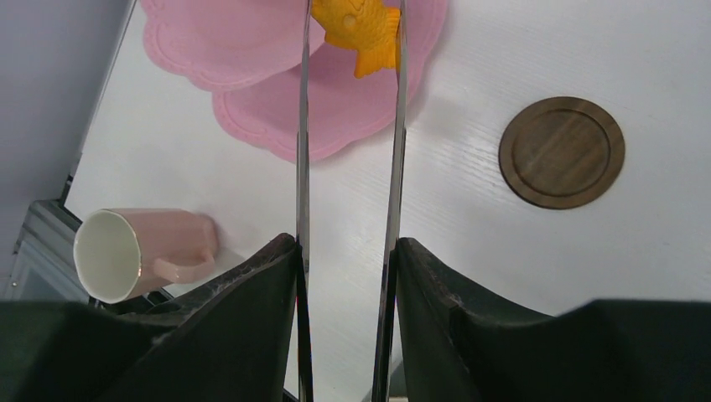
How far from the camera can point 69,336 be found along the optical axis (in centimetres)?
3.3

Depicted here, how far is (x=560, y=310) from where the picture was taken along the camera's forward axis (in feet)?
0.96

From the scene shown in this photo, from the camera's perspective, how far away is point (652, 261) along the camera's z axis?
270mm

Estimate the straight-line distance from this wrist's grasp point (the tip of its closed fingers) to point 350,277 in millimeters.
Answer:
213

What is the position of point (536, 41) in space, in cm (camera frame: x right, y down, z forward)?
(15.1, -13.0, 29.6)

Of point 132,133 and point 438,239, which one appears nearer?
point 438,239

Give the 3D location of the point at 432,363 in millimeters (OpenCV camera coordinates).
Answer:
(19, 39, 84)

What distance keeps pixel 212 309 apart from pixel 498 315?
2.10 inches

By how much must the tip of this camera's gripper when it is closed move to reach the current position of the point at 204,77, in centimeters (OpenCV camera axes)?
(-10.6, -10.7, 11.3)

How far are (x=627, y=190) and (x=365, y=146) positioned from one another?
0.22 m

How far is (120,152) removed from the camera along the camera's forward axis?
1.525ft

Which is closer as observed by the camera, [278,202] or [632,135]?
[632,135]

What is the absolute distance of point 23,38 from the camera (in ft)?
1.40

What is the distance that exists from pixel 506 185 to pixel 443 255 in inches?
3.18

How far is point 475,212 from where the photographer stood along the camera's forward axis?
314 mm

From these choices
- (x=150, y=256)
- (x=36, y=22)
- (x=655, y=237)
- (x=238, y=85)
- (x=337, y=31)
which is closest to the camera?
(x=337, y=31)

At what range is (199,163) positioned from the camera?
0.42 metres

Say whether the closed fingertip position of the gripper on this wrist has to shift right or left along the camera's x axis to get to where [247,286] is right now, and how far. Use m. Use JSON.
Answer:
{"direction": "left", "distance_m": 0.023}

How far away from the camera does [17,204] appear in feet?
1.68

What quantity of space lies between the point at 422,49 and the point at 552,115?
0.12m

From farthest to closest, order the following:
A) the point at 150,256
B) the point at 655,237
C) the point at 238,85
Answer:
1. the point at 150,256
2. the point at 655,237
3. the point at 238,85

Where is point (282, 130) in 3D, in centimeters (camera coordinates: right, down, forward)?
(-7.2, -7.1, 37.0)

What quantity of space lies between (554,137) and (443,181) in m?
0.09

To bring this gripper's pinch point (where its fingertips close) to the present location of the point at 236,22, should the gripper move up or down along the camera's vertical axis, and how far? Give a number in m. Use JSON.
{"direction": "up", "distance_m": 0.151}

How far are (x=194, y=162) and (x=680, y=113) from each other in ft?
1.49

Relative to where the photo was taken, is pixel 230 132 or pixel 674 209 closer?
pixel 674 209

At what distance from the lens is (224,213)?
1.334ft
